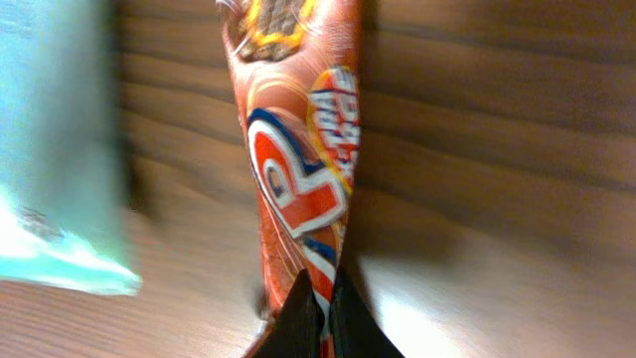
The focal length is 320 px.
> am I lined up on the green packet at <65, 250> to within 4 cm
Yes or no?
No.
